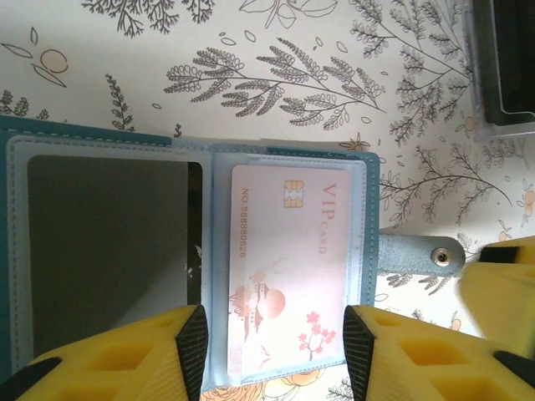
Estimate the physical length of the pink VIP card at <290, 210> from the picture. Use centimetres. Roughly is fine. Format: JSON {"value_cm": 9}
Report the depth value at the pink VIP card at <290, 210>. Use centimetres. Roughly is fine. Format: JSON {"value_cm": 14}
